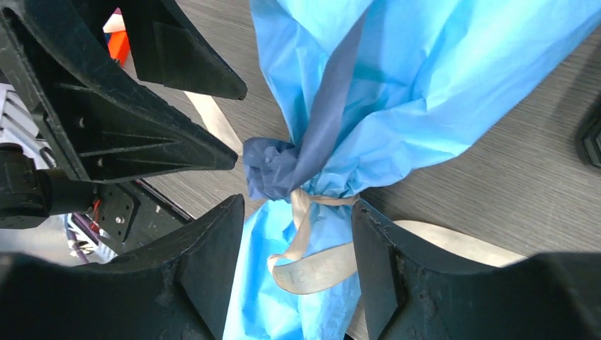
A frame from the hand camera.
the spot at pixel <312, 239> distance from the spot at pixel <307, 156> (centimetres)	6.1
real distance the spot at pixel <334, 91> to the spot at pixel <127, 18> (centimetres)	13.1
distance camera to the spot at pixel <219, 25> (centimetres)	34.6
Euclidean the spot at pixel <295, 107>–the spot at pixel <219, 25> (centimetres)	18.1
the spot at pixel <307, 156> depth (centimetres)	18.0
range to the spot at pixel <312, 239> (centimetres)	20.7
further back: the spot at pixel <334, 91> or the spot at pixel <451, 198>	spot at pixel <451, 198>
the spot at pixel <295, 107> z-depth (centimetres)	23.9
